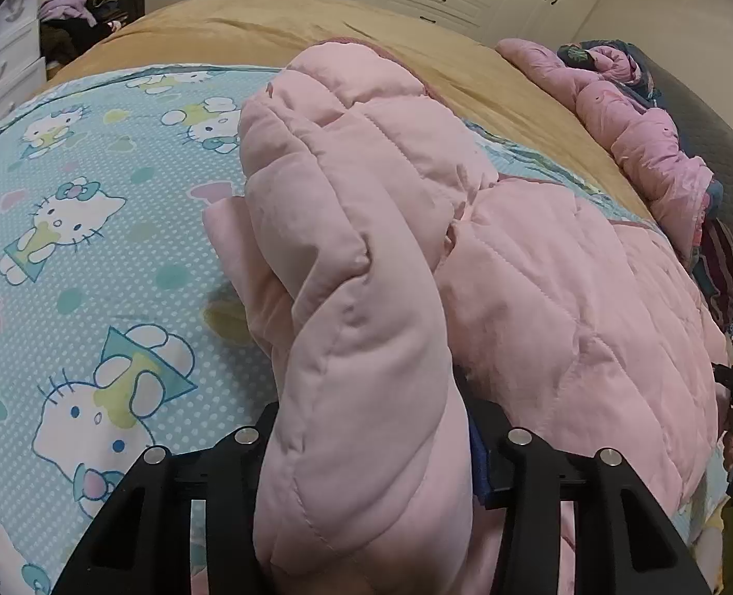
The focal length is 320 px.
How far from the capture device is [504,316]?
101mm

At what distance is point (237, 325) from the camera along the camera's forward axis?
0.558 ft

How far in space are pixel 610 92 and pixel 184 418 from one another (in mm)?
1436

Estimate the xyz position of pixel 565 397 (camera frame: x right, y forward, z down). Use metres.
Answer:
(0.071, 0.094, 0.036)

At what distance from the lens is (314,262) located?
7.8cm

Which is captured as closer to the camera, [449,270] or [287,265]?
[287,265]

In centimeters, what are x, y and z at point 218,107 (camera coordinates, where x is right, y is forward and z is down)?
(-16.2, 27.4, -20.3)

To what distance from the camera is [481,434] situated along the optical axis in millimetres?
77

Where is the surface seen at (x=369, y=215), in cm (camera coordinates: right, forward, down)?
(0.1, 7.9, -2.1)

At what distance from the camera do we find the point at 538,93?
35.22 inches

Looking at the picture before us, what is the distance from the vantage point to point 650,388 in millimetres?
99

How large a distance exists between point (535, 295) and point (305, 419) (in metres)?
0.089

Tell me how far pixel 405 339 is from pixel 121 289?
0.183 m

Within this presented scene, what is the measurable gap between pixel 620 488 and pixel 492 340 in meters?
0.064

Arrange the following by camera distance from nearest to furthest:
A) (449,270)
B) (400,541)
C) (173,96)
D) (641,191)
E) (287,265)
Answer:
(400,541), (287,265), (449,270), (173,96), (641,191)

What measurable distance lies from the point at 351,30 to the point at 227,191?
0.726 m

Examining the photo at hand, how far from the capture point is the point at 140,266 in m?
0.169

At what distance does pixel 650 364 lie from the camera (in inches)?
4.15

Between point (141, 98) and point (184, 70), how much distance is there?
0.287 feet

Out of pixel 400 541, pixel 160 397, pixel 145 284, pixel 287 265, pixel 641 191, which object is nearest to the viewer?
pixel 400 541

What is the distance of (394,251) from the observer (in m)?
0.076

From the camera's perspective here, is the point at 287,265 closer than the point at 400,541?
No

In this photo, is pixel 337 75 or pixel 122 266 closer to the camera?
pixel 337 75
